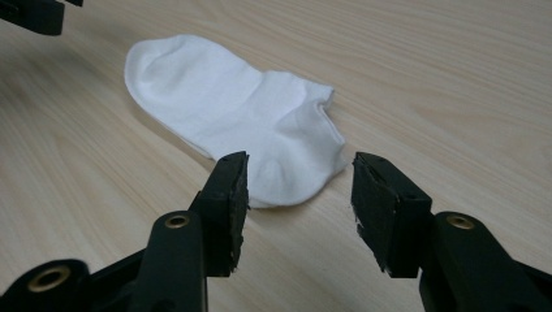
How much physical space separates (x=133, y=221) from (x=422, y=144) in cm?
18.2

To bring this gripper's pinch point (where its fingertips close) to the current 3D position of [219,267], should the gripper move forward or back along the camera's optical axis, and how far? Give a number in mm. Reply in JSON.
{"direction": "back", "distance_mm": 40}

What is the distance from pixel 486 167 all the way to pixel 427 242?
0.137 meters

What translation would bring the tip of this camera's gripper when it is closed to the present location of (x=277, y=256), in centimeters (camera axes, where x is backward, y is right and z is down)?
(-3.5, -0.8, 4.6)

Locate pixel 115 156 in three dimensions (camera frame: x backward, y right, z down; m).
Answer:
(-0.190, -0.108, 0.001)

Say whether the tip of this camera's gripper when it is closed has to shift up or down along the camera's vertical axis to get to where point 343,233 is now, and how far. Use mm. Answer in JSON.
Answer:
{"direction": "down", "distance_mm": 35}

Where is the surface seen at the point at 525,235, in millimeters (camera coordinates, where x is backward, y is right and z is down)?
(-145, 129, 42)

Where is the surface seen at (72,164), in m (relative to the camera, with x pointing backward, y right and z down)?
(-0.189, -0.137, 0.006)

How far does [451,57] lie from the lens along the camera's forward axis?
0.225 m

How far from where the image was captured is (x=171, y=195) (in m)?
0.171

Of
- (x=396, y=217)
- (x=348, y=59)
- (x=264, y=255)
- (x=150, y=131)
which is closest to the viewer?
(x=396, y=217)

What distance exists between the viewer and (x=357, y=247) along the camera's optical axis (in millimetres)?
147

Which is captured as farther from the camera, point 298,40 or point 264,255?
point 298,40

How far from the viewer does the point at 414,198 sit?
0.067 meters

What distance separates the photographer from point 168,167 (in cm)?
18.3

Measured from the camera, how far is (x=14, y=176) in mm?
186

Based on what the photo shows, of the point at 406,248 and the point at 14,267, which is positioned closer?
the point at 406,248

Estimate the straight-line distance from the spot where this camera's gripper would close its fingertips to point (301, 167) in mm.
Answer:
58

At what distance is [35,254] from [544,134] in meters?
0.313

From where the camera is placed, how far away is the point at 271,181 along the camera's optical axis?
0.541ft

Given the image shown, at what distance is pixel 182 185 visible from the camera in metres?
0.175

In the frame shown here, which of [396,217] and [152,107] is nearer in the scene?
[396,217]

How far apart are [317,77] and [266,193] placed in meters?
0.109

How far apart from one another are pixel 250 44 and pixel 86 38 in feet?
0.538

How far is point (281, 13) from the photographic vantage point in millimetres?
276

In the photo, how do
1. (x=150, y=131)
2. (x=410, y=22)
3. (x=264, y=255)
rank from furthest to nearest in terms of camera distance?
(x=410, y=22)
(x=150, y=131)
(x=264, y=255)

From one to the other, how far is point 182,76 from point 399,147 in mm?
163
